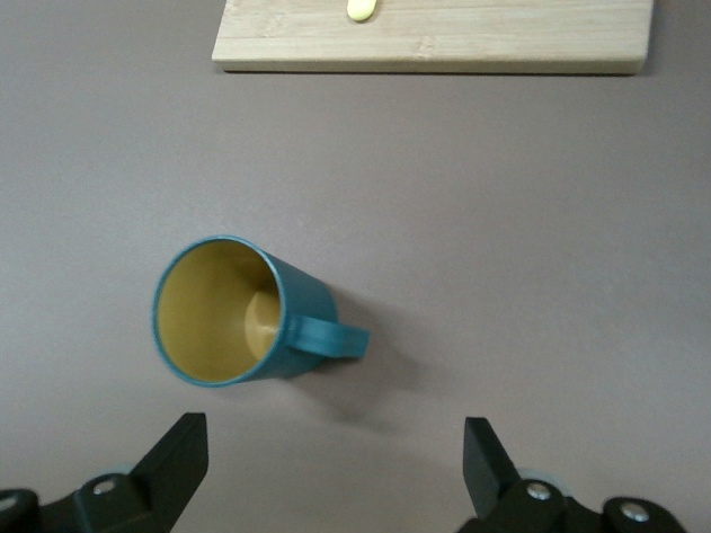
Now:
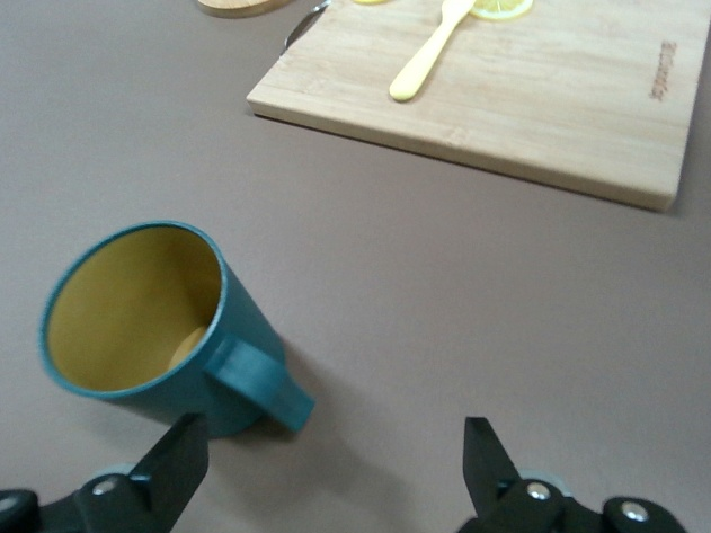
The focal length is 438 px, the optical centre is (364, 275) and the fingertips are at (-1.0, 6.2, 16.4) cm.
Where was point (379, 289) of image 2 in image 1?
[394, 219]
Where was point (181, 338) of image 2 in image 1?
[245, 305]
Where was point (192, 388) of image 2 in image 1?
[281, 357]
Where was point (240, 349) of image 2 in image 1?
[306, 323]
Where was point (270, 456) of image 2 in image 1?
[347, 376]
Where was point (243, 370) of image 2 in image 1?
[314, 338]
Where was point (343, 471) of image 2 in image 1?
[403, 372]
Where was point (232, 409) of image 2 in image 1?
[311, 358]
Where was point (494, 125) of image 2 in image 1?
[459, 24]
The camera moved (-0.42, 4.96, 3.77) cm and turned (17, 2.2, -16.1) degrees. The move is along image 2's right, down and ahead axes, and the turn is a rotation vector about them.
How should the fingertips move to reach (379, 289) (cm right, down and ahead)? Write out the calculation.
Match in image 1: (394, 219)
Lens distortion: small
Without the rotation = (394, 219) rotated by (-17, -2.2, 16.1) degrees = (374, 357)
Disparity in y = 357 - 289 = 68 px
Pixels from centre = 357 - 275 = 82 px
Depth = (focal length · move down - pixels from centre · move ahead) / disparity = (438 · 4.96 - 82 · 3.77) / 68 = (2172.48 - 309.14) / 68 = 1863.34 / 68 = 27.4 cm
Right of the camera = (x - centre x) · depth / focal length = (379 - 364) · 27.4 / 438 = 0.9 cm
Down from the camera = (y - centre y) · depth / focal length = (289 - 275) · 27.4 / 438 = 0.9 cm
From the fingertips = (right, down, depth) - fingertips = (0.9, 0.9, 27.4) - (-1.0, 6.2, 16.4) = (1.9, -5.3, 11.0) cm
Is that point where the fingertips would close? no
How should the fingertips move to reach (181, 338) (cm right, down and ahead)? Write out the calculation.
Match in image 1: (245, 305)
Lens distortion: small
Without the rotation = (245, 305) rotated by (-17, -2.2, 16.1) degrees = (197, 401)
Disparity in y = 401 - 338 = 63 px
Pixels from centre = 401 - 275 = 126 px
Depth = (focal length · move down - pixels from centre · move ahead) / disparity = (438 · 4.96 - 126 · 3.77) / 63 = (2172.48 - 475.02) / 63 = 1697.46 / 63 = 26.9 cm
Right of the camera = (x - centre x) · depth / focal length = (181 - 364) · 26.9 / 438 = -11.2 cm
Down from the camera = (y - centre y) · depth / focal length = (338 - 275) · 26.9 / 438 = 3.9 cm
From the fingertips = (right, down, depth) - fingertips = (-11.2, 3.9, 26.9) - (-1.0, 6.2, 16.4) = (-10.2, -2.3, 10.5) cm
Is that point where the fingertips would close? no
